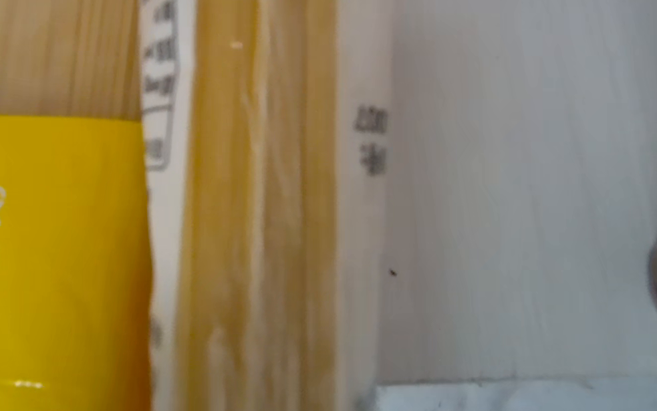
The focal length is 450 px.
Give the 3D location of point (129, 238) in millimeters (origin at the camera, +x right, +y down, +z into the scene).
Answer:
(-49, 8, 106)

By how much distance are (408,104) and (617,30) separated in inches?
2.29

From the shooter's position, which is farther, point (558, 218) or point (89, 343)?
point (558, 218)

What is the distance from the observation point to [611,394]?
7.69 inches

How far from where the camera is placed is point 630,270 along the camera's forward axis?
131 mm

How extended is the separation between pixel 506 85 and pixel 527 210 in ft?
0.105

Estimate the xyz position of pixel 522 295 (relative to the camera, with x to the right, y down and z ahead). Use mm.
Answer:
(48, 20, 131)

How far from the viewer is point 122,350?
0.105 meters

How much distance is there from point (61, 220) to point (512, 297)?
114mm

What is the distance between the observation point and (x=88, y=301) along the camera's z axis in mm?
101

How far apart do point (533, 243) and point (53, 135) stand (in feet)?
0.409

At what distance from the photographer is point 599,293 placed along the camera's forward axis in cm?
13.0

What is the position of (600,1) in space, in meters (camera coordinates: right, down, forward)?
(0.074, -0.054, 0.131)

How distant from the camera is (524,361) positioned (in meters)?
0.131

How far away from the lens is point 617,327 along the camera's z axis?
5.13 inches

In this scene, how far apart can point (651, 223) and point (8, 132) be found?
0.161m

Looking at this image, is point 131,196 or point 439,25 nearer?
point 131,196

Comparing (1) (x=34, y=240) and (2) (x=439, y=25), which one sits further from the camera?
(2) (x=439, y=25)

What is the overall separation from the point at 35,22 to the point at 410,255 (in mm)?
114

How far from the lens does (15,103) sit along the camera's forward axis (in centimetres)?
9.7

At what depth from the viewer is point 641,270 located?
131 mm
